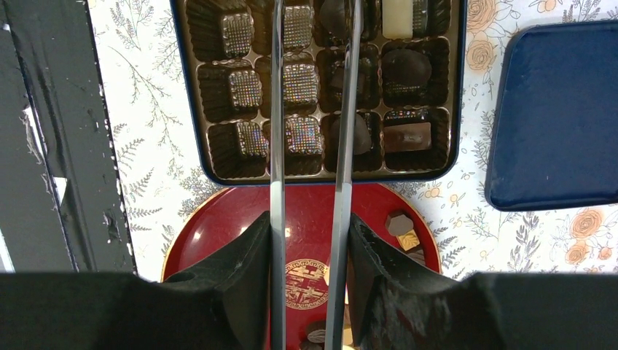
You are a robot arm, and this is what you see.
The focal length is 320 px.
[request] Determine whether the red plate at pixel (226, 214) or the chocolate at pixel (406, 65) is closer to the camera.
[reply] The chocolate is nearer the lens.
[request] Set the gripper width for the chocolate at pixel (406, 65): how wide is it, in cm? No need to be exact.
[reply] roughly 3 centimeters
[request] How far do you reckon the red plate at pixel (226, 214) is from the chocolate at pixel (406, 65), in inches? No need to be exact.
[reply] Estimated: 9 inches.
